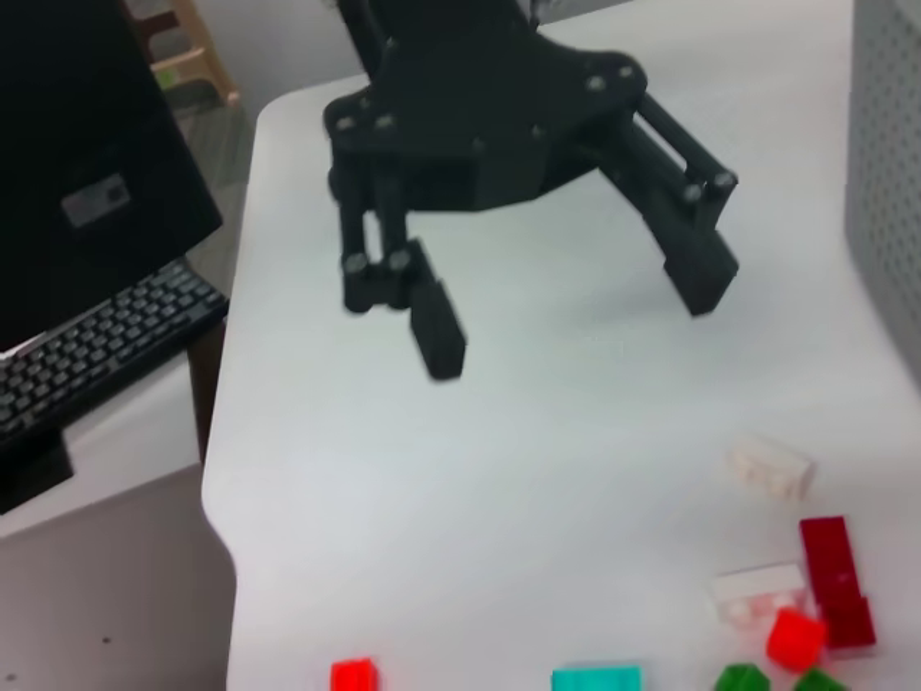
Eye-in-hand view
Placing cropped thumbnails of the blocks at [826, 569] and the dark monitor at [72, 160] side by side in their original left-to-right order, which would be at the left end, the blocks at [826, 569] or the dark monitor at [72, 160]? Answer: the dark monitor
With the photo rotated by one half turn, is the dark monitor at [72, 160] to the left or right of the blocks at [826, 569]? Answer: right
Looking at this photo directly, which side of the picture is the keyboard at [100, 354] on, left or right? Answer: left
